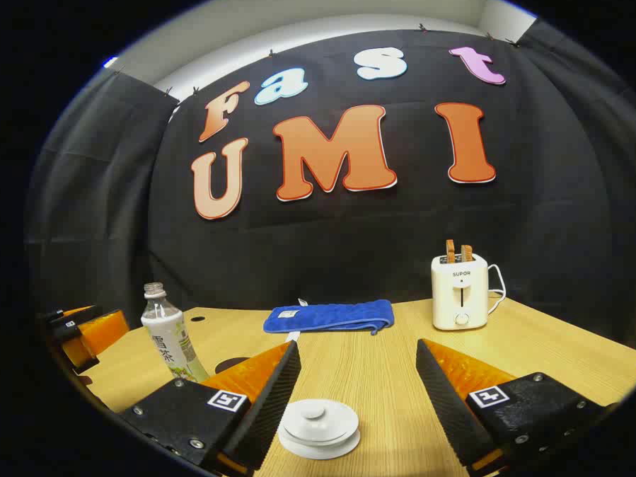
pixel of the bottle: column 170, row 337
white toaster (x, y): column 461, row 293
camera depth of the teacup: teacup not visible
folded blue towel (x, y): column 329, row 315
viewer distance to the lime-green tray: not found
